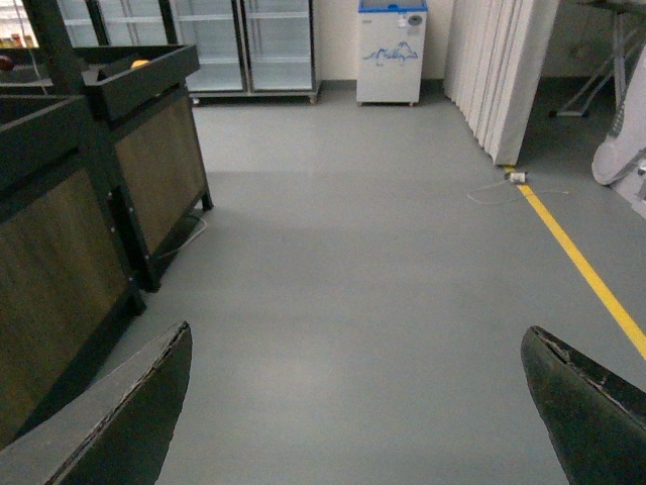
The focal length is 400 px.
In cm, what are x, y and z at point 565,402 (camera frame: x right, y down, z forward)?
(5.1, 3.2, 8.3)

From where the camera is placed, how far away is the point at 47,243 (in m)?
0.932

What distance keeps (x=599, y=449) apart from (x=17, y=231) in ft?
3.449

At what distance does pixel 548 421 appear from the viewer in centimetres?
8.9

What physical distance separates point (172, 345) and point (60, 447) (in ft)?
0.093

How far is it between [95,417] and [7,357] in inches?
39.60

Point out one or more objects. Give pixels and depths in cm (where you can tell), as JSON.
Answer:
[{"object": "dark wooden produce stand", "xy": [102, 202], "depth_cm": 112.8}, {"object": "round orange fruit", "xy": [139, 63]}, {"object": "white freezer", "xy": [393, 52]}]

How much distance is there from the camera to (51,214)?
0.941m

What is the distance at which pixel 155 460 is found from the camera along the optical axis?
0.271 feet

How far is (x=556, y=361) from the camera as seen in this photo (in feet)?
0.281

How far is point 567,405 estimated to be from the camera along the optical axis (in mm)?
83

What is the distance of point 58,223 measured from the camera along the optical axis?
3.160 ft

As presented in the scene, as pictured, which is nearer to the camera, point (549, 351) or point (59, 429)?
point (59, 429)

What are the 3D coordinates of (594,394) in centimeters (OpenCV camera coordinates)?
(5.2, 2.8, 7.6)

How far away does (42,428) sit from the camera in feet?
0.211

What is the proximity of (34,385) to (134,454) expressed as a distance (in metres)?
1.062

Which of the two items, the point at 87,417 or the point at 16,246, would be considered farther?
the point at 16,246
